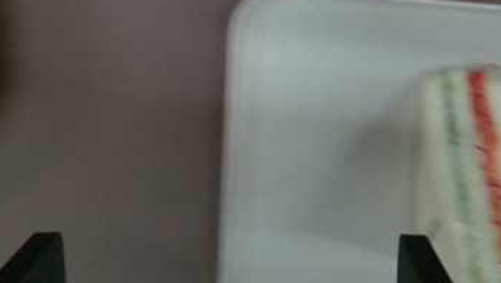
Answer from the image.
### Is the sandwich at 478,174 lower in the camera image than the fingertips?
No.

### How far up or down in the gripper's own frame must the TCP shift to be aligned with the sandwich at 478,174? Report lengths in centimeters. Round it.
Down: 4 cm.

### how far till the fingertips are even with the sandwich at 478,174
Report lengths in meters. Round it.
Approx. 0.16 m.

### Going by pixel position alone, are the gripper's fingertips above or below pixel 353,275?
Above.

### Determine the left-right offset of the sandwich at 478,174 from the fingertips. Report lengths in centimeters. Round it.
Right: 13 cm.

